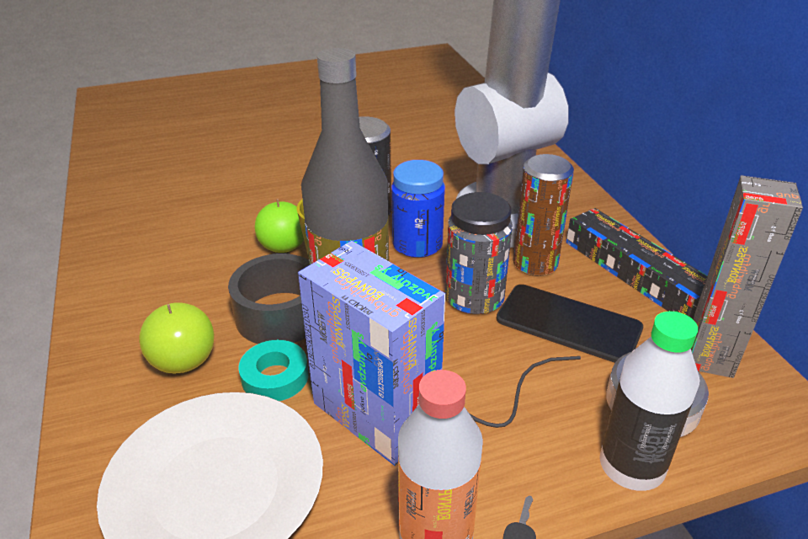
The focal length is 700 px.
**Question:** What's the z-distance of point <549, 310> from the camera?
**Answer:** Approximately 75.2 cm.

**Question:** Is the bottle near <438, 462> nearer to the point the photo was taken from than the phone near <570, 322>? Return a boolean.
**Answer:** True

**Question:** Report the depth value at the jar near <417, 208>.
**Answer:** Approximately 79.2 cm.

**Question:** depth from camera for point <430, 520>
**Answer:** Approximately 49.0 cm.

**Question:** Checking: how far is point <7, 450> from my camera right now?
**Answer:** Approximately 143.0 cm.

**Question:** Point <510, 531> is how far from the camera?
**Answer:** Approximately 55.1 cm.

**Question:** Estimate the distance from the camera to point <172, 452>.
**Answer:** Approximately 60.8 cm.

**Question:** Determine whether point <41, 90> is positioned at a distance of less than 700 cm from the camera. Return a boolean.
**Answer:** True

